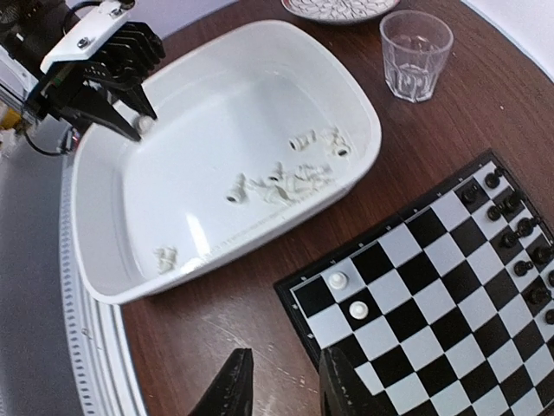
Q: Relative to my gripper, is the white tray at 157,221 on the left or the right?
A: left
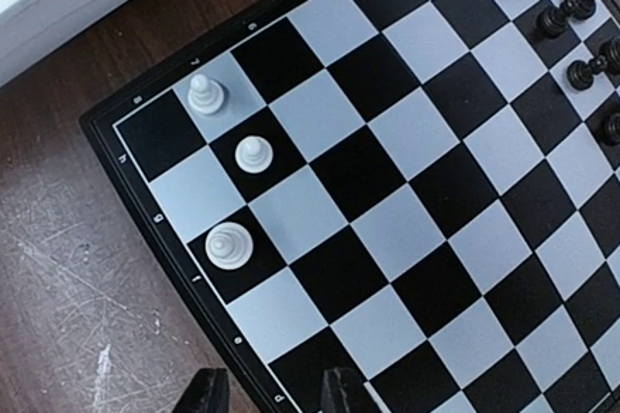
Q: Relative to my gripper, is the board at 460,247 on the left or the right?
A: right
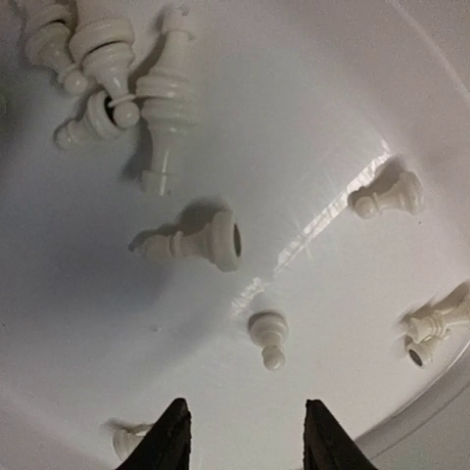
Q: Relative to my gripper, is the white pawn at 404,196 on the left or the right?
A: right
